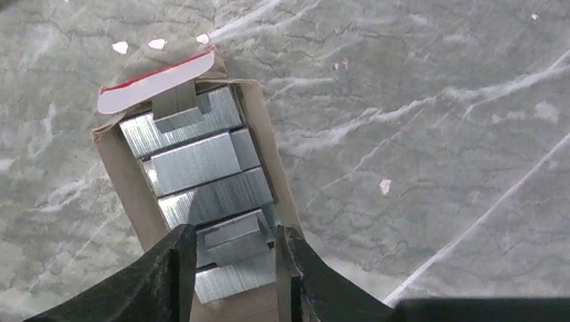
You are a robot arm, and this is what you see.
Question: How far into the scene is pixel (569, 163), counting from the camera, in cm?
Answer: 16.2 centimetres

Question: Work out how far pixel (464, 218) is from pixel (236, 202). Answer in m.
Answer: 0.078 metres

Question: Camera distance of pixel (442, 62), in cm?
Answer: 14.8 centimetres

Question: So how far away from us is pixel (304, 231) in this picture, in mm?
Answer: 164 millimetres

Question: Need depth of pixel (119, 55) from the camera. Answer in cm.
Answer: 13.9 centimetres

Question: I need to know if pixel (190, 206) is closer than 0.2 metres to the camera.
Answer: Yep

